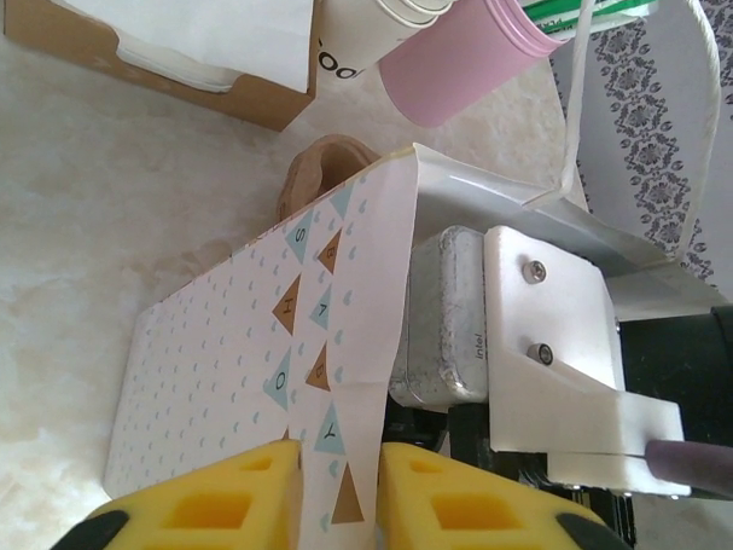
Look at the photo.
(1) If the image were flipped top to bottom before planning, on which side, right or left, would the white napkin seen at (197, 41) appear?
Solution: Left
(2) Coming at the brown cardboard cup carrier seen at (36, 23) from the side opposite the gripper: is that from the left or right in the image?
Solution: Left
